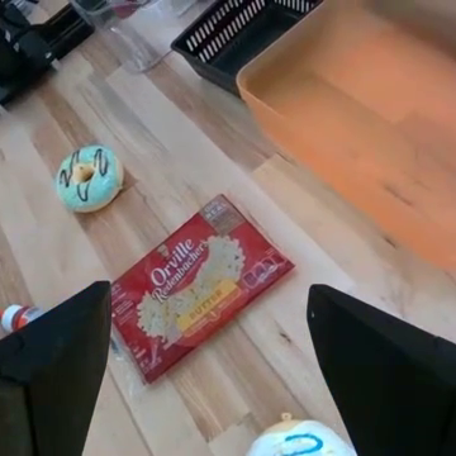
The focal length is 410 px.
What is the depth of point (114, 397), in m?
0.371
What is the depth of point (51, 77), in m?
0.615
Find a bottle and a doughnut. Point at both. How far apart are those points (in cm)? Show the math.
Bottle: at (8, 316), depth ≈ 41.7 cm
Doughnut: at (89, 183), depth ≈ 45.5 cm
Difference across the image ≈ 15.8 cm
Depth difference = 45.5 - 41.7 = 3.8 cm
Distance = sqrt(difference across the image^2 + depth difference^2) = sqrt(15.8^2 + 3.8^2) = 16.3 cm
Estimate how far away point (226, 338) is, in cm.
35.8
